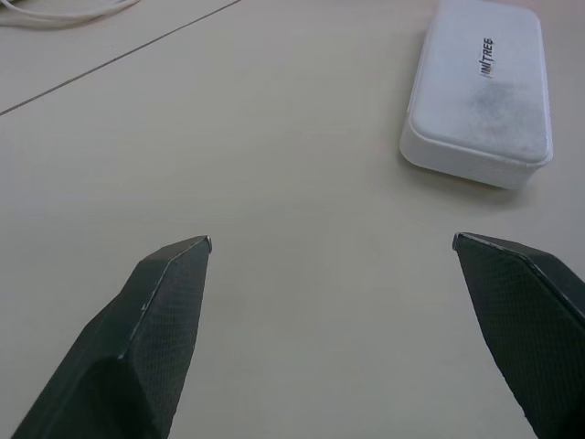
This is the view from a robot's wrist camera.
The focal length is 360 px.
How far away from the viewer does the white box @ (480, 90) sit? roughly 21.6 cm
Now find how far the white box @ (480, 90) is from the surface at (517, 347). roughly 19.0 cm
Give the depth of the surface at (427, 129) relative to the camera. roughly 19.9 cm
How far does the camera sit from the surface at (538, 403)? roughly 6.7 cm
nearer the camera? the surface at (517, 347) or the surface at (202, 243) the surface at (517, 347)
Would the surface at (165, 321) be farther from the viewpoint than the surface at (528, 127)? no
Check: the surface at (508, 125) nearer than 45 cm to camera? yes
